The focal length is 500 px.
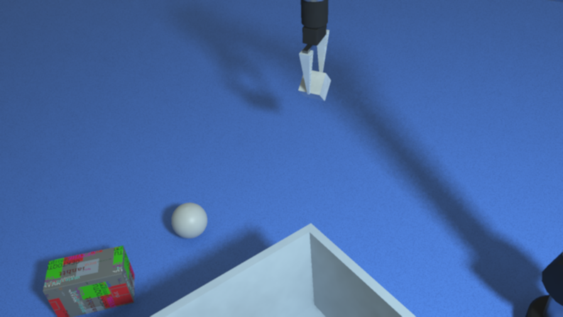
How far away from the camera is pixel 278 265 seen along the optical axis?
0.706 metres

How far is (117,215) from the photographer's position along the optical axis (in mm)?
1025

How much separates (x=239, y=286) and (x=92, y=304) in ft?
0.994

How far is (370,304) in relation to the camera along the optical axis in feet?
2.125

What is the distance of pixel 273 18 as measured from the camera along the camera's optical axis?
177.4 centimetres

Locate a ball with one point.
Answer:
(189, 220)

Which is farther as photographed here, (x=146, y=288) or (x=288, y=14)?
(x=288, y=14)

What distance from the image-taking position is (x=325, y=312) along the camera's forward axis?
2.588ft

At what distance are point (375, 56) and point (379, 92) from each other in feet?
0.679

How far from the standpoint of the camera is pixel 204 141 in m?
1.207

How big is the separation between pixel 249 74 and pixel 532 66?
0.778 metres

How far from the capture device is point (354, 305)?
689mm

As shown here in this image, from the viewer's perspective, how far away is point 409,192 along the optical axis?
101.0cm

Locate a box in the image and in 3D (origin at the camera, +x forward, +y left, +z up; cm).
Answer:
(90,282), at (79.8, 30.3, -19.6)

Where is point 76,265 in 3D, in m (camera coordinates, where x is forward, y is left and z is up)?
(0.823, 0.334, -0.174)

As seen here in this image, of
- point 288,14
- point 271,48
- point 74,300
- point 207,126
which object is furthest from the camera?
point 288,14

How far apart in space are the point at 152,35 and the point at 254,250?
108.7cm

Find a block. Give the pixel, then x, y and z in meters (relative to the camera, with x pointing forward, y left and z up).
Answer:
(316, 86), at (0.944, -0.065, 0.135)

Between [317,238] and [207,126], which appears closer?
[317,238]

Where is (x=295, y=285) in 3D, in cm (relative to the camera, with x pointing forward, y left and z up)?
(75.4, -2.0, -18.9)
